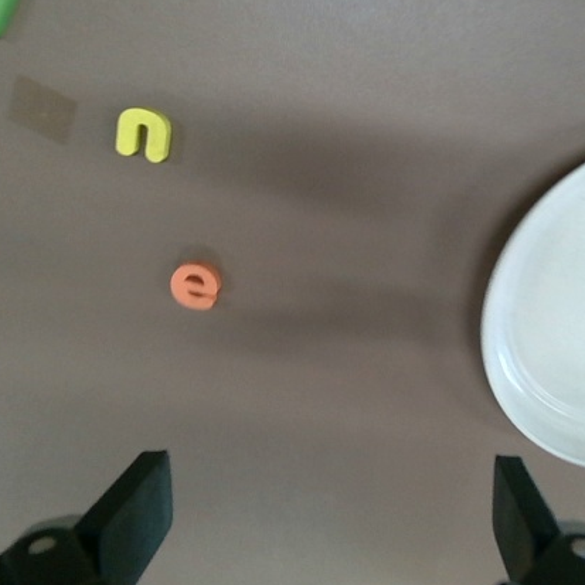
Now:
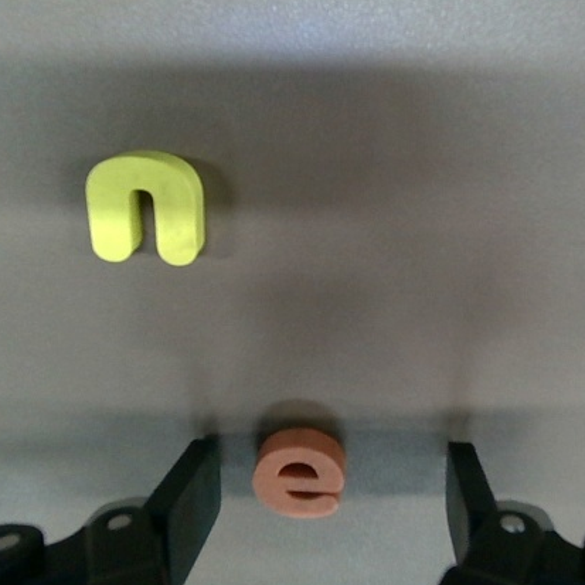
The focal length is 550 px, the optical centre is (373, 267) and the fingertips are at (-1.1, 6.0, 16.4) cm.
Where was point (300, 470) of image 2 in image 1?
[195, 279]
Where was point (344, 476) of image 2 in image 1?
[218, 286]
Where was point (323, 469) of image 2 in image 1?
[208, 281]
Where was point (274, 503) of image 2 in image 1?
[180, 297]
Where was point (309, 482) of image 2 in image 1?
[199, 287]
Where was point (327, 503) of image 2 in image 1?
[207, 300]
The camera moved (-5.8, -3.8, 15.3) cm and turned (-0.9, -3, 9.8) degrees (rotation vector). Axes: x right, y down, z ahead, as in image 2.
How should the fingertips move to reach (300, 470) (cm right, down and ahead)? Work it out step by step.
Same point in image 1: (195, 279)
Lens distortion: small
With the camera's turn undone = (195, 279) rotated by (0.9, 3, -9.8) degrees = (230, 297)
Parallax in y = 297 − 470 = -173 px
Pixels from centre = 297 − 267 = 30 px
Depth = (focal length × move down − pixels from centre × move ahead) ÷ parallax = (550 × (-3.8) − 30 × 15.3) ÷ (-173) = (-2090 − 459) ÷ (-173) = -2549 ÷ (-173) = 14.7 cm
Right of the camera = (x − centre x) × depth ÷ focal length = (300 − 373) × 14.7 ÷ 550 = -2.0 cm
Down from the camera = (y − centre y) × depth ÷ focal length = (470 − 267) × 14.7 ÷ 550 = 5.4 cm
From the fingertips = (right, down, depth) − fingertips = (-2.0, 5.4, 14.7) − (-1.1, 6.0, 16.4) = (-0.9, -0.6, -1.7) cm
Between the fingers? yes
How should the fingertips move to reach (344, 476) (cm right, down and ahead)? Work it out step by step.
Same point in image 1: (218, 286)
Lens distortion: small
With the camera's turn undone = (218, 286) rotated by (0.9, 3, -9.8) degrees = (253, 301)
Parallax in y = 301 − 476 = -175 px
Pixels from centre = 301 − 267 = 34 px
Depth = (focal length × move down − pixels from centre × move ahead) ÷ parallax = (550 × (-3.8) − 34 × 15.3) ÷ (-175) = (-2090 − 520.2) ÷ (-175) = -2610.2 ÷ (-175) = 14.9 cm
Right of the camera = (x − centre x) × depth ÷ focal length = (344 − 373) × 14.9 ÷ 550 = -0.8 cm
Down from the camera = (y − centre y) × depth ÷ focal length = (476 − 267) × 14.9 ÷ 550 = 5.7 cm
From the fingertips = (right, down, depth) − fingertips = (-0.8, 5.7, 14.9) − (-1.1, 6.0, 16.4) = (0.3, -0.3, -1.5) cm
Between the fingers? yes
